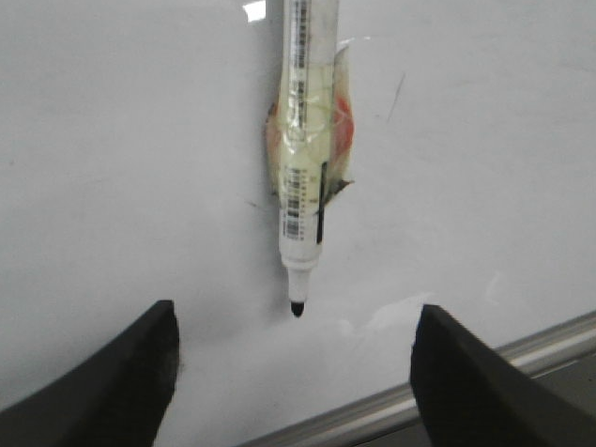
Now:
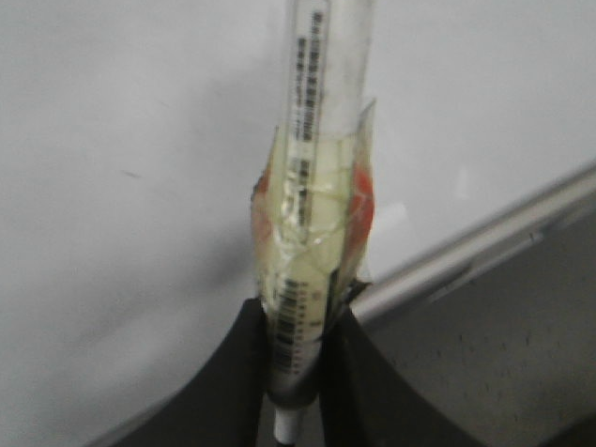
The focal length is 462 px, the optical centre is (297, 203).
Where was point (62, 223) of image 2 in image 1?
[185, 237]
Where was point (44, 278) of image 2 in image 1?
[151, 286]
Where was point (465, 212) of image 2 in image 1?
[542, 306]
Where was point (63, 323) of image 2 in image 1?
hidden
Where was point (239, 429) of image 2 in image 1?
on the gripper
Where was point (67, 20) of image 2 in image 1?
[248, 63]
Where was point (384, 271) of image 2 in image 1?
hidden
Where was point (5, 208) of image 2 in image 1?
[142, 213]
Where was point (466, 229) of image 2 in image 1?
[540, 324]
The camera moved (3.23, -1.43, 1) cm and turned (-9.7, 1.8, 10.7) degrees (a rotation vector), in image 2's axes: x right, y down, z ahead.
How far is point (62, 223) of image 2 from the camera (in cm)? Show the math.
Match in image 1: (185, 237)
Lens distortion: small
With the camera's turn undone = (185, 237) rotated by (9.7, -1.8, -10.7) degrees = (171, 181)
Shift in x = 171 − 62 = 109 px
Pixels from centre = 171 − 297 = -126 px
Depth = (focal length × move right − pixels from centre × move ahead) / shift = (462 × 3.23 − (-126) × 1) / 109 = (1492.26 − (-126)) / 109 = 1618.26 / 109 = 14.8 cm
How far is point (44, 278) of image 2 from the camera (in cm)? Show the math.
Match in image 1: (151, 286)
Lens distortion: small
With the camera's turn undone = (151, 286) rotated by (9.7, -1.8, -10.7) degrees = (149, 234)
Shift in x = 149 − 44 = 105 px
Pixels from centre = 149 − 297 = -148 px
Depth = (focal length × move right − pixels from centre × move ahead) / shift = (462 × 3.23 − (-148) × 1) / 105 = (1492.26 − (-148)) / 105 = 1640.26 / 105 = 15.6 cm
